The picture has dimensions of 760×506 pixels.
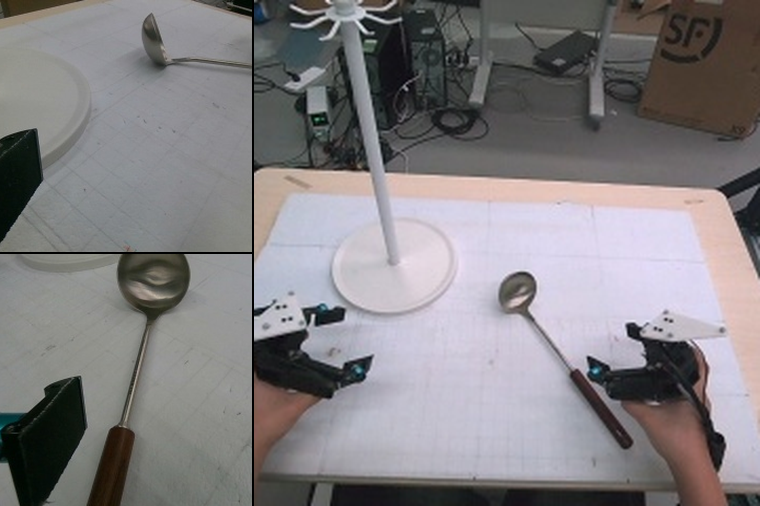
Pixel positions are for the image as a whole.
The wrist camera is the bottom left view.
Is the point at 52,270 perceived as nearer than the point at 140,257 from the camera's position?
No

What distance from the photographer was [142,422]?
0.164m

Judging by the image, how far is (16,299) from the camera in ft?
0.983

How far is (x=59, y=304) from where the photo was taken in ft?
0.906

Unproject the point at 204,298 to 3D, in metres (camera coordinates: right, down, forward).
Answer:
(0.082, -0.085, 0.239)

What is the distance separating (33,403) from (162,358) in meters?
0.107

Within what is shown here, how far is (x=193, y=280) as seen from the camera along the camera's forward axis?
0.860 feet

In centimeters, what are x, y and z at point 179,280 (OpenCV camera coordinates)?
(5.2, -9.6, 22.4)

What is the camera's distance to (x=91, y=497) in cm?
13.3

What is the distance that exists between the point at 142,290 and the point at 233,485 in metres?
0.183

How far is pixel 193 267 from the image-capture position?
280 mm

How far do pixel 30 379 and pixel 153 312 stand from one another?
0.128 m

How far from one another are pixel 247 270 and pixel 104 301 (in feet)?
0.552

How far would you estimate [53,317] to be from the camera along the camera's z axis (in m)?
0.262

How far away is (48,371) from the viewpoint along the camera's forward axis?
0.698ft

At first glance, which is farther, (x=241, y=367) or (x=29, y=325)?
(x=29, y=325)

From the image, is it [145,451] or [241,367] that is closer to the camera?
[145,451]

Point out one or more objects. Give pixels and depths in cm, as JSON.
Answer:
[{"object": "dark wooden handle", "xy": [111, 469], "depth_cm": 13.8}]
